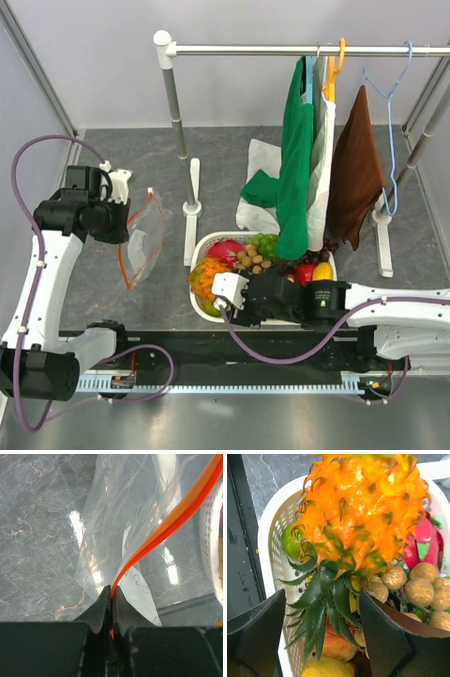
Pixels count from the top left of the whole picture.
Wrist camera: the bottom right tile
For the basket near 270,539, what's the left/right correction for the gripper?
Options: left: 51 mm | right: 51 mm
left: 51 mm
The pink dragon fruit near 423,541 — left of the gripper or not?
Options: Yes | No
No
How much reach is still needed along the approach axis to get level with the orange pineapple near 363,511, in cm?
2.1 cm
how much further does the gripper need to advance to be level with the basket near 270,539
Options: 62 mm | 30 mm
62 mm
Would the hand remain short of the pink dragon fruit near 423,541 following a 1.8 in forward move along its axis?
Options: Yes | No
Yes
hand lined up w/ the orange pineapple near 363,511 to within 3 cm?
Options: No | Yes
No
